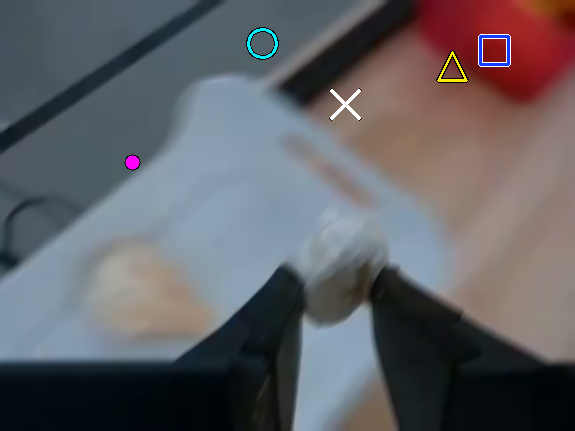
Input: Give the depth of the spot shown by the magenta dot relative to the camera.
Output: Roughly 130.1cm from the viewpoint.
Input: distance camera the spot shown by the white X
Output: 28.1cm or so.
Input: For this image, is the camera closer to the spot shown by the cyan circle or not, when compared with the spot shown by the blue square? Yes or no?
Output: No.
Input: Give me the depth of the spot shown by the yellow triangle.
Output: Roughly 29.2cm.
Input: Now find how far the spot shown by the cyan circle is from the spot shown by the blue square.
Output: It's about 136.8cm.
